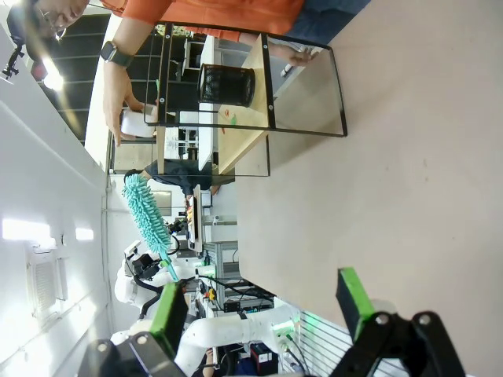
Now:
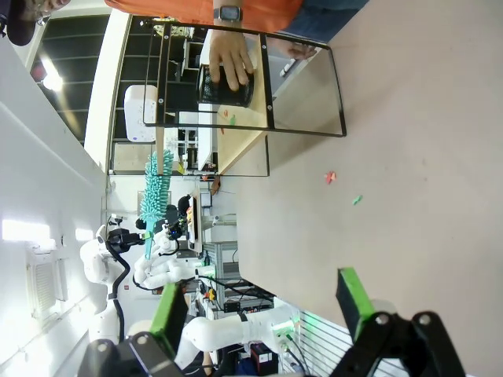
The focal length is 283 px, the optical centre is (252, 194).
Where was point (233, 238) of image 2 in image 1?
[233, 238]
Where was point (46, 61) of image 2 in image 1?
[47, 60]
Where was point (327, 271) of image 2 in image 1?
[327, 271]
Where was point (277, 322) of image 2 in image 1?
[277, 322]
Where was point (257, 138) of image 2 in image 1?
[258, 138]
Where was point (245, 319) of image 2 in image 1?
[245, 318]
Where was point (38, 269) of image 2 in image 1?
[39, 268]
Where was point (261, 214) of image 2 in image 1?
[261, 214]
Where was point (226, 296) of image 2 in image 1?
[226, 296]
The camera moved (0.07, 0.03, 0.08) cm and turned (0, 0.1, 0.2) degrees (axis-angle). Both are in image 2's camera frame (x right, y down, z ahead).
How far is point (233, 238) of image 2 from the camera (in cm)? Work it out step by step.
Match in image 1: (233, 238)
Lens distortion: small
With the camera's turn undone = (233, 238) rotated by (0, -0.1, -0.2) degrees = (233, 238)
Parallax in x = 233 - 233 = 0 px, too small to triangulate
Estimated depth: about 322.2 cm
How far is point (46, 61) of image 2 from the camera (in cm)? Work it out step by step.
Match in image 1: (47, 60)
Lens distortion: too large to triangulate
Estimated depth: about 453.8 cm
